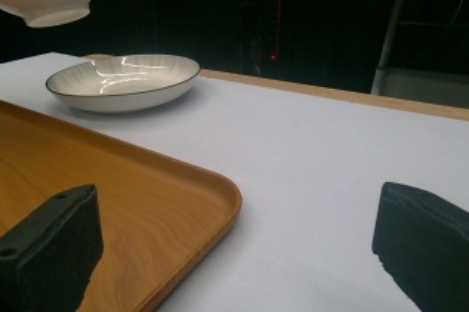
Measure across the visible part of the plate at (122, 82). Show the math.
True size ≈ 16.8 cm
Edge pixels: (46, 83), (193, 83)
Apparent size = 193 - 46 = 147 px
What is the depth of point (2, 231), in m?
0.194
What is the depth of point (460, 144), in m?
0.273
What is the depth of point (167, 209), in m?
0.208
